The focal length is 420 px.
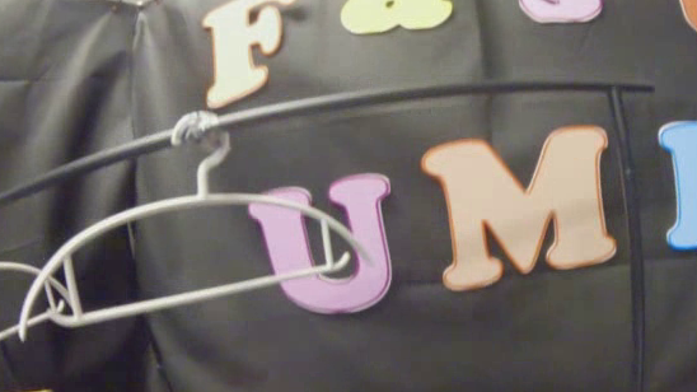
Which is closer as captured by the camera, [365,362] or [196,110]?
[365,362]

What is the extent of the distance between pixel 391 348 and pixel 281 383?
26.4 cm

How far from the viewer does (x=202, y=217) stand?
2.956 feet

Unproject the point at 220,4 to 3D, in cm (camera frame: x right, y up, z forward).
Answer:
(-38.0, 57.3, 93.4)

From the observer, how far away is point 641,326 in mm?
398

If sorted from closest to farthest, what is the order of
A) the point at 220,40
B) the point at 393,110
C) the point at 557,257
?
1. the point at 557,257
2. the point at 393,110
3. the point at 220,40

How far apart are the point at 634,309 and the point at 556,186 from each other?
329 mm

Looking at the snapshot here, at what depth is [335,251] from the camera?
0.83 m

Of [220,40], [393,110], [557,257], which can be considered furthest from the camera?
[220,40]

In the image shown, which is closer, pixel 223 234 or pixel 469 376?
pixel 469 376

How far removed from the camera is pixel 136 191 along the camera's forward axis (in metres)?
0.93

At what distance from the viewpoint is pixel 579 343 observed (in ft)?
2.18

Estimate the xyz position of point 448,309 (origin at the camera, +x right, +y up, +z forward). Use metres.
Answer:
(0.191, -0.253, 0.748)

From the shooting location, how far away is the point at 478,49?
2.460 ft

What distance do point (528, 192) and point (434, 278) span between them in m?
0.26

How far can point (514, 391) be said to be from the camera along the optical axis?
0.69m

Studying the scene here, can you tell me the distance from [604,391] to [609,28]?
0.91 metres

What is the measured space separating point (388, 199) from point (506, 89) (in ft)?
1.34

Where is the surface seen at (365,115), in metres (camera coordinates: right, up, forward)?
(0.027, 0.183, 0.807)

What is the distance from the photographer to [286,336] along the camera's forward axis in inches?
31.68

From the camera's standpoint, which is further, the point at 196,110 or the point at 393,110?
the point at 196,110

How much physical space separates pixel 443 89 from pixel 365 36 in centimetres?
50.1

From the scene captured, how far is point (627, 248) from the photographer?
2.115 feet
